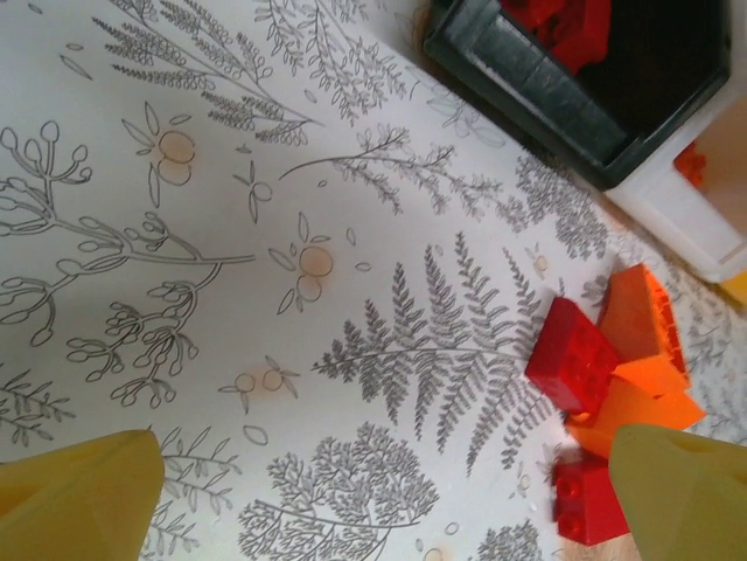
[request] Need the left-right offset of the orange block at x=626, y=406 wrt the fingertips. Use centimeters. Use signs: + is right.
[reply] 11.6
[request] Looking at this photo, what's the depth of the orange block at x=626, y=406, in centimeters?
[reply] 21.5
